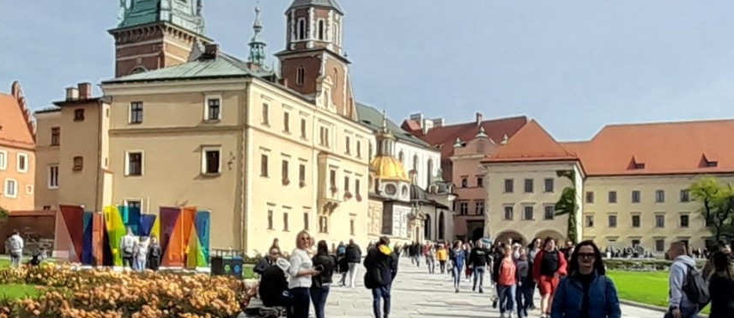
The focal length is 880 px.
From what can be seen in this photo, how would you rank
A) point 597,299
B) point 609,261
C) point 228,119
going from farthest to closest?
point 609,261 > point 228,119 > point 597,299

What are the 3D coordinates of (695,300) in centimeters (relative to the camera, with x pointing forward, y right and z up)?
(1202, 427, -186)

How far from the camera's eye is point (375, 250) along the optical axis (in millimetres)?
17522

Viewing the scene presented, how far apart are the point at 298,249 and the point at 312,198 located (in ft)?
174

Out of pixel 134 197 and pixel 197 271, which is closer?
pixel 197 271

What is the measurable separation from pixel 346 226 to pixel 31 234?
88.2 feet

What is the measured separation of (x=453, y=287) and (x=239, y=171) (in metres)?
25.4

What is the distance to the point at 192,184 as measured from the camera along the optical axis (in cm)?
5635

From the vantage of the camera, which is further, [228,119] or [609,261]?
[609,261]

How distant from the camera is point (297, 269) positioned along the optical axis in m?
12.9

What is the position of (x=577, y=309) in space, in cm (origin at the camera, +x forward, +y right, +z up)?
(762, 175, -128)

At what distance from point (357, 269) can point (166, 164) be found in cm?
1632

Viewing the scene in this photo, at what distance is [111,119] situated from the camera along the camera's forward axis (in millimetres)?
57376

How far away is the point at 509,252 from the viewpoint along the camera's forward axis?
21.2 m

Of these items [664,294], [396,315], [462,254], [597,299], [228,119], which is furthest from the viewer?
[228,119]

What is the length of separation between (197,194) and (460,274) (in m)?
24.6

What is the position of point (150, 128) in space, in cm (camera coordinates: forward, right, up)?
(5684, -1432, 201)

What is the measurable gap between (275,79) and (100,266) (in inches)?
1310

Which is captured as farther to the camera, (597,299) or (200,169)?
(200,169)

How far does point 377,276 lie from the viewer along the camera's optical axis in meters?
17.4

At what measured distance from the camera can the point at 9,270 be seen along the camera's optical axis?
26.1 metres

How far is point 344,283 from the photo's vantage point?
3266 cm

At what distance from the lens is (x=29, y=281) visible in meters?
23.7
